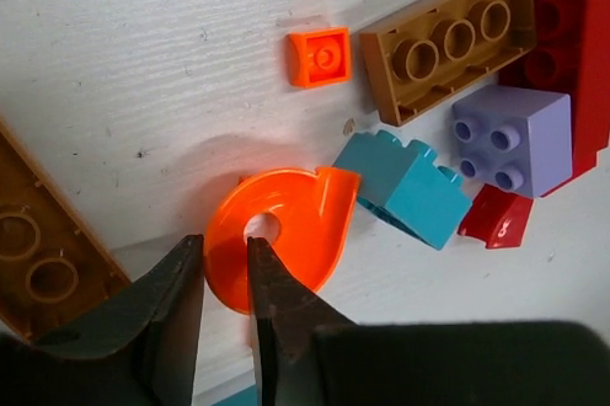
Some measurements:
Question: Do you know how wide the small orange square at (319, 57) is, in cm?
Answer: I'd say 1.9 cm.

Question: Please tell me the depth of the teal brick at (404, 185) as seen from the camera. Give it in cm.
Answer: The camera is 14.0 cm from the teal brick at (404, 185).

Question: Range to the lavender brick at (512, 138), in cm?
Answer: 15.6 cm, roughly.

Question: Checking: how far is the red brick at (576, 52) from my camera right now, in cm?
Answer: 15.5 cm, roughly.

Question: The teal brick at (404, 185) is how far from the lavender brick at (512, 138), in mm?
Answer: Around 47 mm, point to point.

